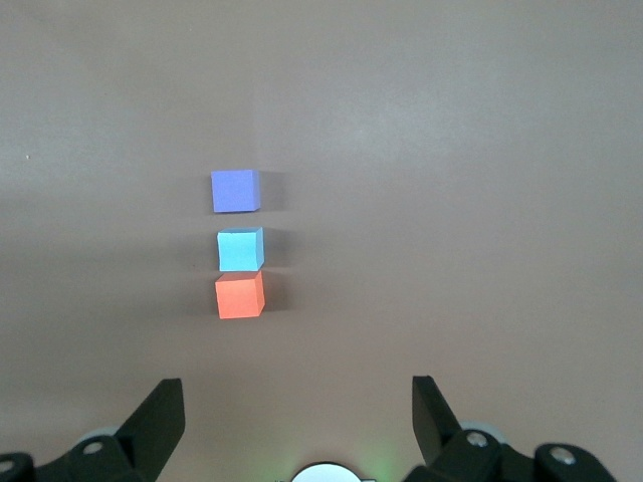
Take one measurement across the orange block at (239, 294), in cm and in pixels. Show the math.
Actual size ≈ 7.1 cm
Edges: (238, 272), (242, 317)
Apparent size = sqrt((242 - 238)^2 + (317 - 272)^2) = 45 px
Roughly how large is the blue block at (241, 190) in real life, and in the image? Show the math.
Actual size ≈ 6.8 cm
Edges: (213, 192), (260, 190)
Apparent size = sqrt((260 - 213)^2 + (192 - 190)^2) = 47 px
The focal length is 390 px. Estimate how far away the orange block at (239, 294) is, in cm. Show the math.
Depth = focal length * actual size / apparent size = 390 * 7.1 / 45 = 61.5 cm
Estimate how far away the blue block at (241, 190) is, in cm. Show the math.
Depth = focal length * actual size / apparent size = 390 * 6.8 / 47 = 56.4 cm
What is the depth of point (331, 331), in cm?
67.0
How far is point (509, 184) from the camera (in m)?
0.621
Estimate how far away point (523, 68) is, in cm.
59.0
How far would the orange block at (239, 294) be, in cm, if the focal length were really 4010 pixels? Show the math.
Depth = focal length * actual size / apparent size = 4010 * 7.1 / 45 = 632.7 cm
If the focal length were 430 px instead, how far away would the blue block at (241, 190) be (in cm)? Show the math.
Depth = focal length * actual size / apparent size = 430 * 6.8 / 47 = 62.2 cm
